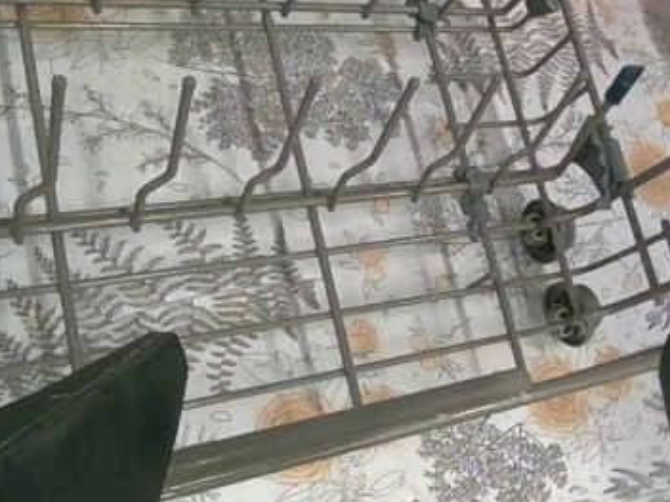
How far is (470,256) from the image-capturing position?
445 millimetres

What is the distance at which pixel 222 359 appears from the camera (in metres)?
0.380

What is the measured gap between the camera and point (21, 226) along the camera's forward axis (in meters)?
0.320

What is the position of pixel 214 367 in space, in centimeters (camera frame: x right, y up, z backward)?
(-5.2, -5.2, -37.8)

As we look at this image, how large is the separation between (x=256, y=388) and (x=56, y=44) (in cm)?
18.9

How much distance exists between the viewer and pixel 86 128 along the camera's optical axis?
1.292ft

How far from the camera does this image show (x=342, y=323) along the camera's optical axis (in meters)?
0.367

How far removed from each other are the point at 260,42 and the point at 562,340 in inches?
9.05

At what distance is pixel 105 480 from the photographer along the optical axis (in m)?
0.117

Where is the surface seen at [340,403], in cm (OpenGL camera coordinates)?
(0.4, -7.2, -39.3)

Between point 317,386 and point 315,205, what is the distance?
85 millimetres

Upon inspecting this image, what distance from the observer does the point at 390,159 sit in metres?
0.448

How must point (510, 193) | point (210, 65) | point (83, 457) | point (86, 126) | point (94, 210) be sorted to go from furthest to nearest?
point (510, 193)
point (210, 65)
point (86, 126)
point (94, 210)
point (83, 457)

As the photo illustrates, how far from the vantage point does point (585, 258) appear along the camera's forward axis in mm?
473

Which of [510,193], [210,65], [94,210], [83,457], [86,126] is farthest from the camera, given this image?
[510,193]

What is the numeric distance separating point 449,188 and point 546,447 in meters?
0.145

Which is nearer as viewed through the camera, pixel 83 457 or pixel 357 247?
pixel 83 457

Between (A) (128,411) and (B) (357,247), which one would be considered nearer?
(A) (128,411)

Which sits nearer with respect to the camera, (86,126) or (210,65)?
(86,126)

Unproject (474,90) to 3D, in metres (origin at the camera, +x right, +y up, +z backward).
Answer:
(0.084, 0.096, -0.482)

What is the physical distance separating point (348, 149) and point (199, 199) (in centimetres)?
8.7

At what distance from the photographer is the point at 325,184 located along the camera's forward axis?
0.428 metres
